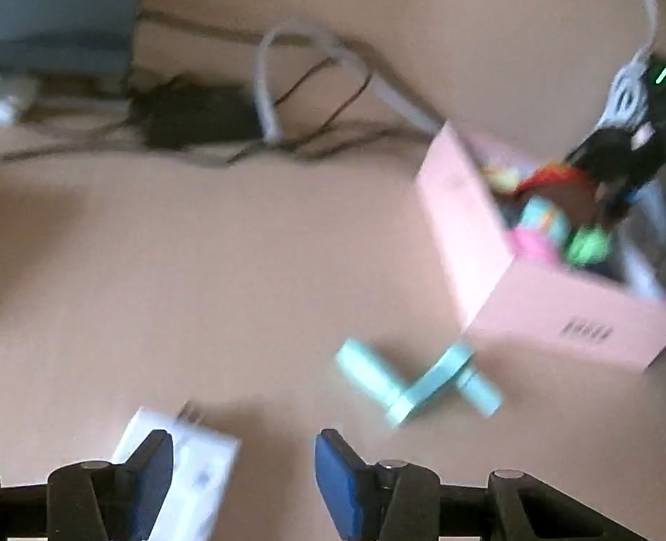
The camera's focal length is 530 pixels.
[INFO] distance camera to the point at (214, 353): 273 millimeters
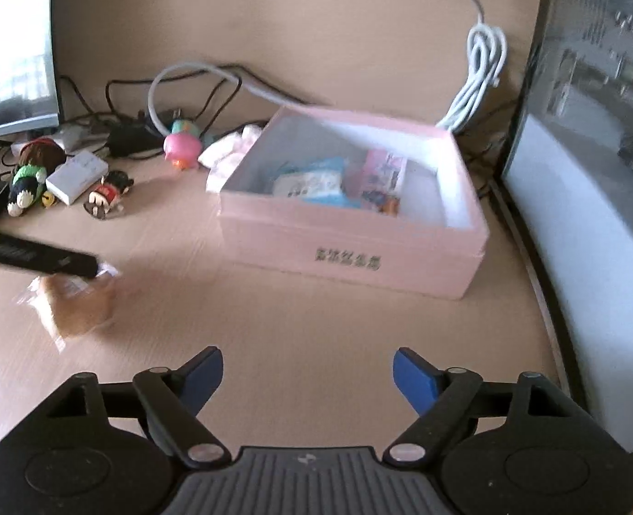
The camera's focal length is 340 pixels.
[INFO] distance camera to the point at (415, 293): 266 millimeters
